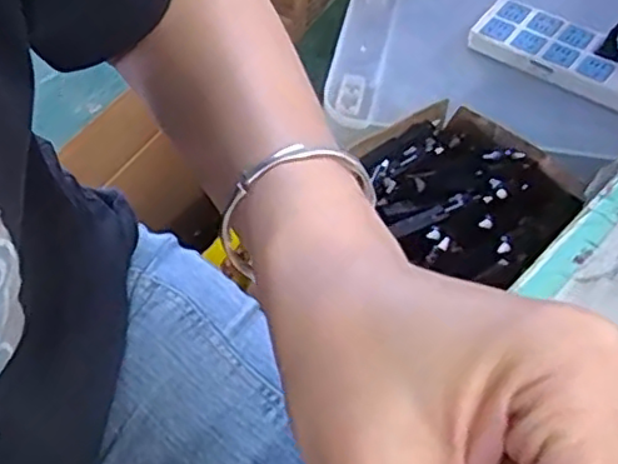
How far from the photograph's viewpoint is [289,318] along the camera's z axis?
0.180 m

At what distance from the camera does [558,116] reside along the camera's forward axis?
91.5 centimetres

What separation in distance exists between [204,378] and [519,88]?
27.05 inches

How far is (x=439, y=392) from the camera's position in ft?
0.466

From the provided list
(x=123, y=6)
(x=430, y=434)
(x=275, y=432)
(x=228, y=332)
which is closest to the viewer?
(x=430, y=434)

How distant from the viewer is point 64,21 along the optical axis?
0.243 m

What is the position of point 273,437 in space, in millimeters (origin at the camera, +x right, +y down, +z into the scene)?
(-19, 100, 367)

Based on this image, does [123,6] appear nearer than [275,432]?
Yes

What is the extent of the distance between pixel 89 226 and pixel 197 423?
0.527ft

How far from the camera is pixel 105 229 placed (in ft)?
1.521

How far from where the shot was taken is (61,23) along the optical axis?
243 millimetres

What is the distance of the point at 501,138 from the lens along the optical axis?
0.754 m

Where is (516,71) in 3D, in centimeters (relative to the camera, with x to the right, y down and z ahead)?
(26.3, -20.7, 93.1)

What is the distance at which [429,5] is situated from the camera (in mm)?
1011

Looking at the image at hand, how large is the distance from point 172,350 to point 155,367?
1.2cm

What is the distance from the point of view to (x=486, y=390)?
5.44 inches

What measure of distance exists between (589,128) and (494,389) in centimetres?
83.7

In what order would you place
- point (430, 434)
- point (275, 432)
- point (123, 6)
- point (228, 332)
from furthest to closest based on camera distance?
point (228, 332), point (275, 432), point (123, 6), point (430, 434)

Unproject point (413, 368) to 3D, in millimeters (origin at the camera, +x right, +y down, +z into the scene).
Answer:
(20, 26, 146)

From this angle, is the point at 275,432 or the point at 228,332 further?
the point at 228,332

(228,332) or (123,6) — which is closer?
(123,6)

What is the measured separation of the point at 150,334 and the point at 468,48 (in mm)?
694
